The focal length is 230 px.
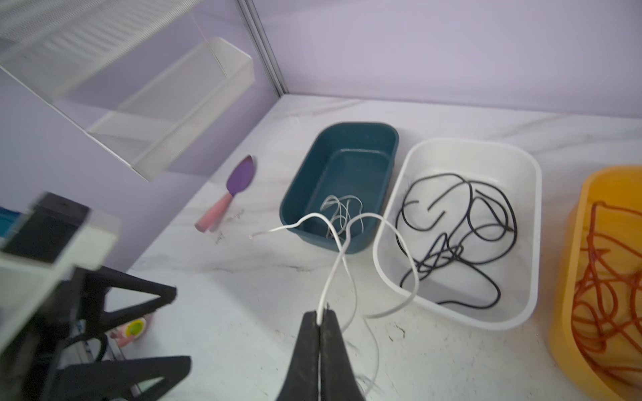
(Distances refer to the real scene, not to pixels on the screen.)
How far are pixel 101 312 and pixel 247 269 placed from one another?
0.214 m

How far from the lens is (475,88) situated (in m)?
0.465

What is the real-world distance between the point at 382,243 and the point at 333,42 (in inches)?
19.51

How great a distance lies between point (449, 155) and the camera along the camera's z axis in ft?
1.215

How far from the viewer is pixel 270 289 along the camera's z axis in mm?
377

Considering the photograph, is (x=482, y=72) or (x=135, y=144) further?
(x=135, y=144)

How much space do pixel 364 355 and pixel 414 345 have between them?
0.063 metres

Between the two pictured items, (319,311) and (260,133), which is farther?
(260,133)

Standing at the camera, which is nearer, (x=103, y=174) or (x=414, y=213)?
(x=414, y=213)

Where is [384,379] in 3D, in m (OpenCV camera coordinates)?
(0.080, 0.207, 0.268)

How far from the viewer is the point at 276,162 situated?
564mm

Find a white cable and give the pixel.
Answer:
[324, 295]

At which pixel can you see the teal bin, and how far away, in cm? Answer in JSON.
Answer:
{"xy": [354, 137], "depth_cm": 47.2}

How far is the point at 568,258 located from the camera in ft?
0.764

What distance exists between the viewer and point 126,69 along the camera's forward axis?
1.488 ft

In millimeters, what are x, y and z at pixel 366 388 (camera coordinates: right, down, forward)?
(59, 218, 268)

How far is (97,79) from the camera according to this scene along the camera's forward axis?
1.396 feet

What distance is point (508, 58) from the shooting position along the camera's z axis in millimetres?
402

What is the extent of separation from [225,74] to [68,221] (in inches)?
21.35
